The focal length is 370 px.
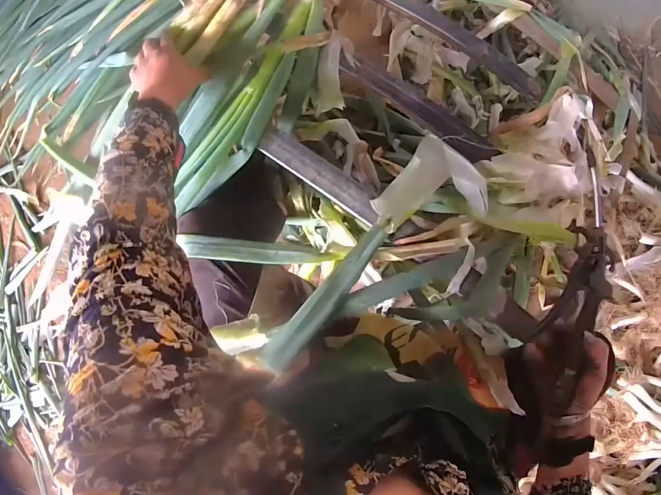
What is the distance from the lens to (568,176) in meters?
0.456

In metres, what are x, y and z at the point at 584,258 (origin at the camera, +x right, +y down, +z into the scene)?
(0.283, 0.015, 0.340)

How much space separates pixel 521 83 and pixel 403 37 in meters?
0.427

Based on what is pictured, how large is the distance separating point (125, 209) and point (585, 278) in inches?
18.11

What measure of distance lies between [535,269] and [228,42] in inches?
33.19

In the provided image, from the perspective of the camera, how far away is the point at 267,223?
0.740m

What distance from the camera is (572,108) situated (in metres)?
0.505

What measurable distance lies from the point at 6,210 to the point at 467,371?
126.0 cm

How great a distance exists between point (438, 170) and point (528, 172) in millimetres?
136

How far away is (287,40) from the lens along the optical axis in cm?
47.2

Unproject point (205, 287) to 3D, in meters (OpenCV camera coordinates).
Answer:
(-0.160, 0.052, 0.453)

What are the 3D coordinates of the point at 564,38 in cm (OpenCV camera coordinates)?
(46.5, -39.3, 52.7)

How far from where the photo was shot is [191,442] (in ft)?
0.517

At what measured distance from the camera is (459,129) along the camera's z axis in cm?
50.5

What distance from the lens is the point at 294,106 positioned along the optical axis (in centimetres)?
54.5

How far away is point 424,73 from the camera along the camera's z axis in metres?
0.837

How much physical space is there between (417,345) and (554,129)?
448mm

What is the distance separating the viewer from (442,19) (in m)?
0.526
